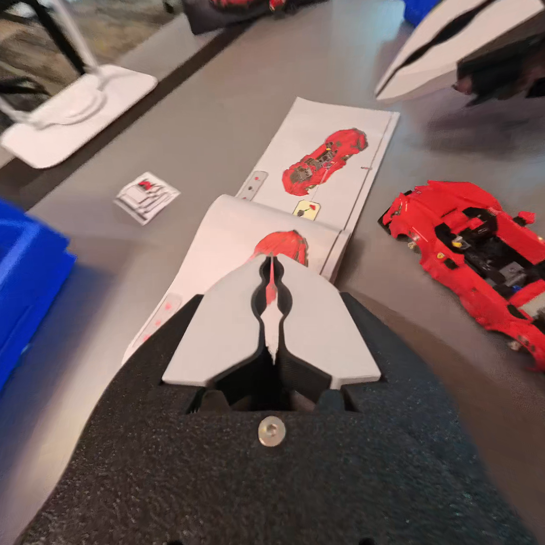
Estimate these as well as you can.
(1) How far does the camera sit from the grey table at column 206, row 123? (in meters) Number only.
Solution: 0.307
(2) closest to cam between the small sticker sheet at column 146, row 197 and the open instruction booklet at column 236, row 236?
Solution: open instruction booklet
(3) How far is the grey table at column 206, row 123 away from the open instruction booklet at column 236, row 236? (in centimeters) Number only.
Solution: 20.3
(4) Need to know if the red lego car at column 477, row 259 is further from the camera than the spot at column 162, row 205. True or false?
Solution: False.
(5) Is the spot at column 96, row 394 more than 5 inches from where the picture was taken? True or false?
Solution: True.
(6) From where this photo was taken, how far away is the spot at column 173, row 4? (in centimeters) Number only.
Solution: 232.2
